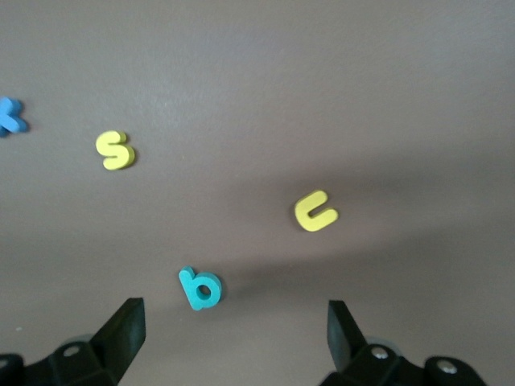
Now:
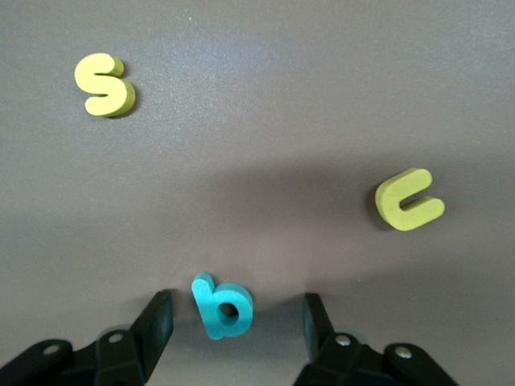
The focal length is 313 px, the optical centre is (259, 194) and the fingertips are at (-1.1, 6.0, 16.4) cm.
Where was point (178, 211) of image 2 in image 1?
[166, 227]
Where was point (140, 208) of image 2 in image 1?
[142, 226]
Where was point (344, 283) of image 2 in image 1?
[281, 268]
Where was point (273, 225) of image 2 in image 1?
[230, 232]
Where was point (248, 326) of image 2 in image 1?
[218, 300]
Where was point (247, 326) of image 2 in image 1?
[217, 299]
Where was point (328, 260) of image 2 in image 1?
[269, 253]
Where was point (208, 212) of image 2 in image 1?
[186, 226]
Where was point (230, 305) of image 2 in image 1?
[205, 286]
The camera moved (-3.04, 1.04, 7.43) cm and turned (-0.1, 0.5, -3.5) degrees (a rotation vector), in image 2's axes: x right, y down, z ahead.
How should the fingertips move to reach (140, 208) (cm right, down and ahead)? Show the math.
In image 1: (142, 226)
Lens distortion: small
Without the rotation = (142, 226) rotated by (0.1, -0.5, 3.5) degrees = (137, 218)
Shift in y = 218 - 208 = 10 px
Pixels from centre = 218 - 194 = 24 px
Depth = (focal length * move down - pixels from centre * move ahead) / shift = (313 * 1.04 - 24 * 7.43) / 10 = (325.52 - 178.32) / 10 = 147.2 / 10 = 14.7 cm
Right of the camera = (x - centre x) * depth / focal length = (140 - 259) * 14.7 / 313 = -5.6 cm
Down from the camera = (y - centre y) * depth / focal length = (208 - 194) * 14.7 / 313 = 0.7 cm
Offset = (right, down, depth) - fingertips = (-5.6, 0.7, 14.7) - (-1.1, 6.0, 16.4) = (-4.5, -5.3, -1.7) cm
Between the fingers? no
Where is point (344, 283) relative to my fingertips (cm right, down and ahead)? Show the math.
In image 1: (281, 268)
Lens distortion: small
Without the rotation = (281, 268) rotated by (0.1, -0.5, 3.5) degrees = (274, 269)
Shift in x = 274 - 344 = -70 px
Pixels from centre = 274 - 259 = 15 px
Depth = (focal length * move right - pixels from centre * move ahead) / shift = (313 * (-3.04) - 15 * 7.43) / (-70) = (-951.52 - 111.45) / (-70) = -1062.97 / (-70) = 15.2 cm
Right of the camera = (x - centre x) * depth / focal length = (344 - 259) * 15.2 / 313 = 4.1 cm
Down from the camera = (y - centre y) * depth / focal length = (283 - 194) * 15.2 / 313 = 4.3 cm
Offset = (right, down, depth) - fingertips = (4.1, 4.3, 15.2) - (-1.1, 6.0, 16.4) = (5.2, -1.7, -1.2) cm
Between the fingers? no
